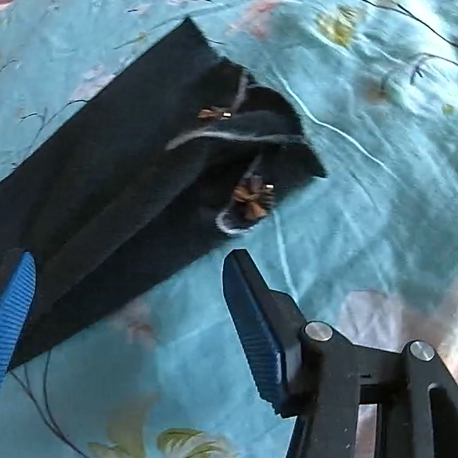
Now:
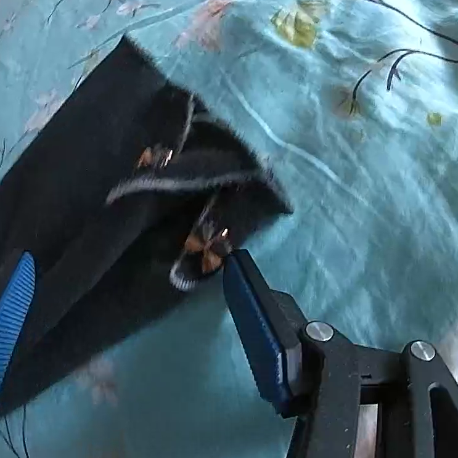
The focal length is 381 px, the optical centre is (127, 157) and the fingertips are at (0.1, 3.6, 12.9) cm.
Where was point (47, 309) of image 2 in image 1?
[82, 258]
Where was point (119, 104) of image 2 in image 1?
[174, 76]
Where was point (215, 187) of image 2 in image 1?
[265, 143]
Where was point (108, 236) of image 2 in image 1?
[162, 181]
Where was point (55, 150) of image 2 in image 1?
[104, 115]
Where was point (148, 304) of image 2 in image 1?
[195, 245]
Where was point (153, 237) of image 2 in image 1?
[201, 187]
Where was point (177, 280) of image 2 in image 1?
[223, 226]
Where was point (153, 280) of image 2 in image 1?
[201, 224]
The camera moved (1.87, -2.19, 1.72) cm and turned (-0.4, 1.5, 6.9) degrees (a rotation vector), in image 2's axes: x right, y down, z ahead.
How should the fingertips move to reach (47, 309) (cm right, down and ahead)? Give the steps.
Same point in image 1: (82, 258)
Lens distortion: too large to triangulate
Depth by eye: about 14.5 cm
Right of the camera: about -3.3 cm
Down from the camera: about 6.2 cm
From the fingertips = (right, down, depth) - fingertips = (-3.3, 6.2, 14.5) - (0.1, 3.6, 12.9) = (-3.4, 2.6, 1.6) cm
Is that point where the fingertips would close? no
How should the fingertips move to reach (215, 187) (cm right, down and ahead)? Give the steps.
Same point in image 1: (265, 143)
Lens distortion: small
Corrected for the turn = (265, 143) rotated by (0.4, -1.5, -6.9) degrees = (251, 125)
Disparity in y = 125 - 187 = -62 px
Pixels from centre = 125 - 157 = -32 px
Depth = (focal length * move down - pixels from centre * move ahead) / disparity = (381 * (-2.19) - (-32) * 1.72) / (-62) = (-834.39 - (-55.04)) / (-62) = -779.35 / (-62) = 12.6 cm
Right of the camera = (x - centre x) * depth / focal length = (215 - 127) * 12.6 / 381 = 2.9 cm
Down from the camera = (y - centre y) * depth / focal length = (187 - 157) * 12.6 / 381 = 1.0 cm
From the fingertips = (right, down, depth) - fingertips = (2.9, 1.0, 12.6) - (0.1, 3.6, 12.9) = (2.8, -2.6, -0.3) cm
Is that point where the fingertips would close? no
